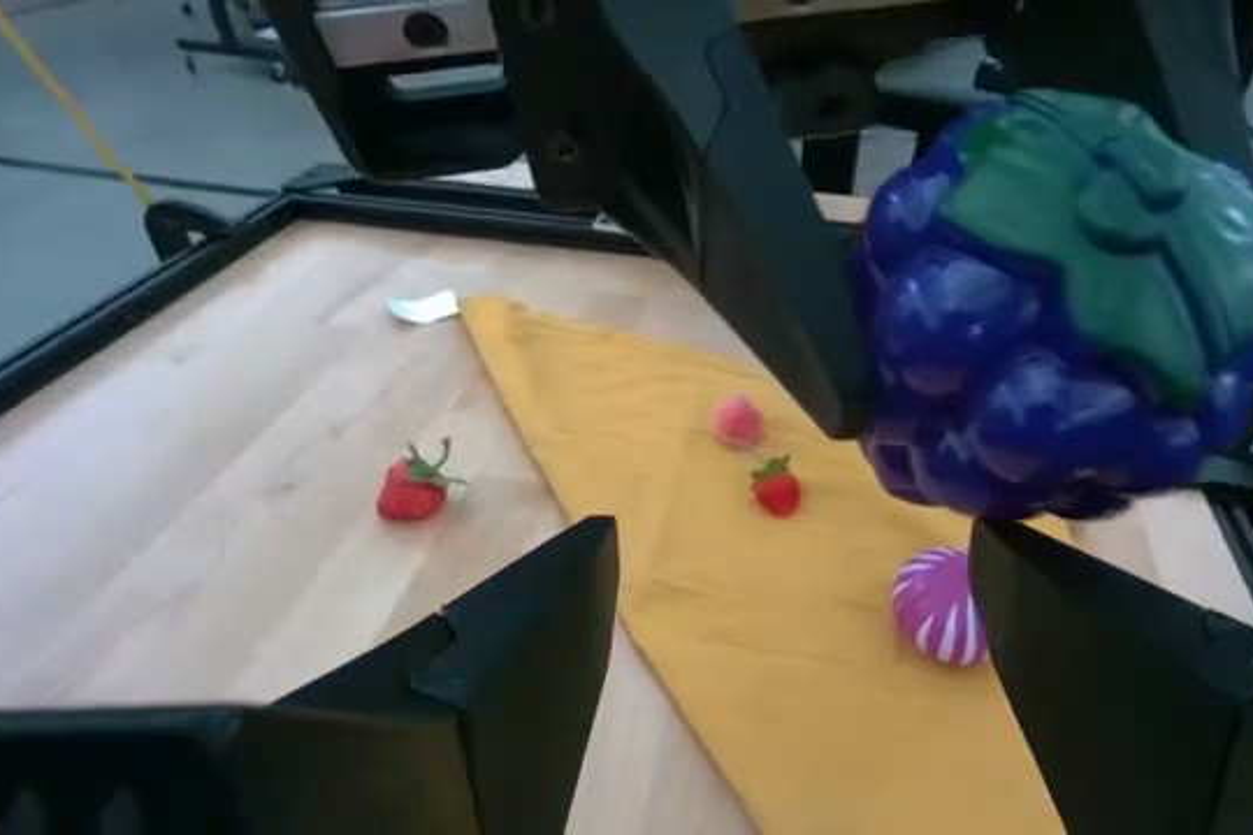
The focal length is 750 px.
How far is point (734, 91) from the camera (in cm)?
9.2
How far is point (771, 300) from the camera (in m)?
0.09
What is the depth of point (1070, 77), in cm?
11.9
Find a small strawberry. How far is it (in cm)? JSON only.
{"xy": [414, 490], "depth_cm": 39.2}
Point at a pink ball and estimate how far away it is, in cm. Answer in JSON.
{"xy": [936, 613], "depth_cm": 32.6}
